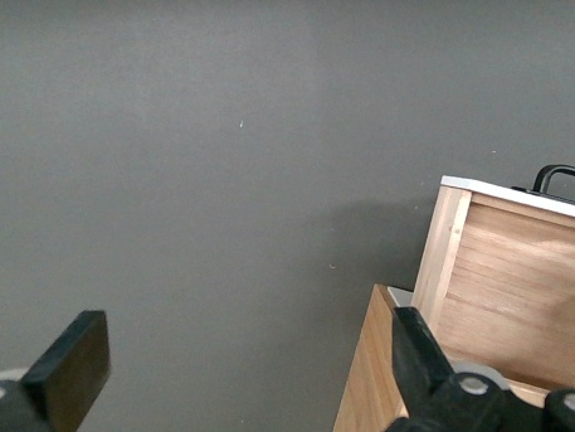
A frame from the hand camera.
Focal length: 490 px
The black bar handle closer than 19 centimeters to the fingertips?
No
